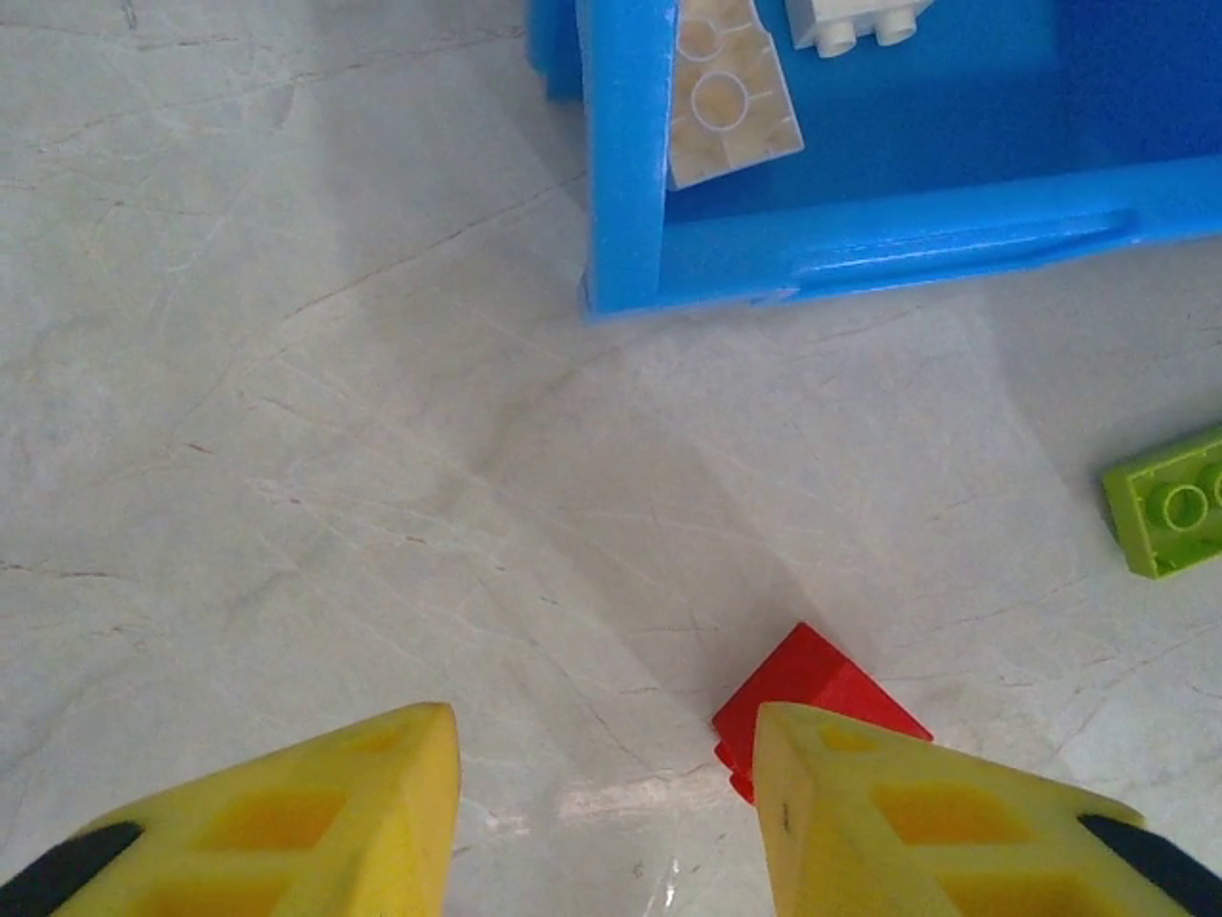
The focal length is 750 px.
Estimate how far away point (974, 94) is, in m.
0.198
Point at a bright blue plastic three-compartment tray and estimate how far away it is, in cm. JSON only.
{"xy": [1033, 132], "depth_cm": 19.9}
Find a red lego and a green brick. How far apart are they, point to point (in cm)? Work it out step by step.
Red lego: at (804, 669), depth: about 19.2 cm
Green brick: at (1165, 495), depth: about 20.3 cm
Offset across the image: about 11.2 cm
Depth offset = 20.3 - 19.2 = 1.1 cm
Distance = sqrt(offset across the image^2 + depth offset^2) = sqrt(11.2^2 + 1.1^2) = 11.3 cm
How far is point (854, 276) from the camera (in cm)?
16.3
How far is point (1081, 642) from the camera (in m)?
0.219
